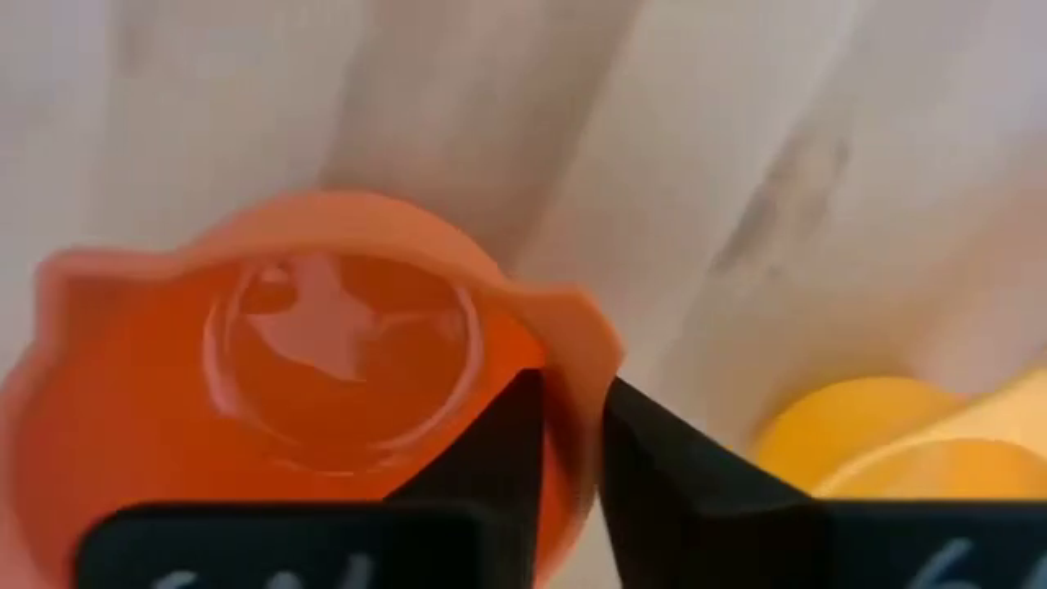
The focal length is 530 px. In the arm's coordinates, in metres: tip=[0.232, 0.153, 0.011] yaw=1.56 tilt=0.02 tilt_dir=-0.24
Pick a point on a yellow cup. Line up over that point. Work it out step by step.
Yellow cup: at (885, 434)
Where the gripper would land: (568, 389)
Error right in the picture ≈ 0.068 m
Error up in the picture ≈ -0.009 m
Picture right, in the arm's axes = (cos(yaw), sin(yaw)) = (cos(1.56), sin(1.56)) = (0.011, 1.000)
Picture up, in the arm's axes = (-sin(yaw), cos(yaw)) = (-1.000, 0.011)
Move = error right × picture right + error up × picture up = 0.068 × (0.011, 1.000) + (-0.009) × (-1.000, 0.011) = (0.010, 0.068) m
Target = tip + move = (0.232, 0.153) + (0.010, 0.068) = (0.242, 0.221) m
Length of the move = √(0.010² + 0.068²) = 0.069 m
Lined up already (within 0.02 m)? 0.069 ≥ 0.02, so no
